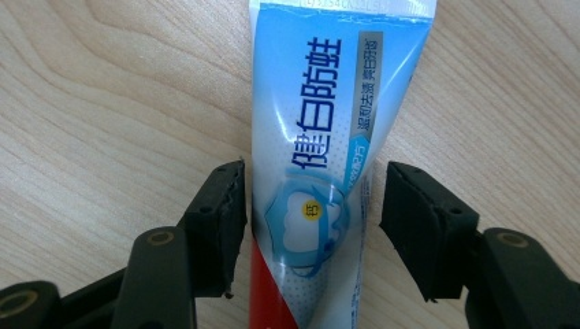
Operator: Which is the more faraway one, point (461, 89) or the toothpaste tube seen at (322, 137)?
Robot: point (461, 89)
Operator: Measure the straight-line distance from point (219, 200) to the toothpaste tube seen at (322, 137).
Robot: 3.5 cm
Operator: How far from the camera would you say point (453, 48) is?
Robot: 10.8 cm
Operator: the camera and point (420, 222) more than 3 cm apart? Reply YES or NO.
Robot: YES
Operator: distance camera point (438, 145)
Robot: 11.3 cm
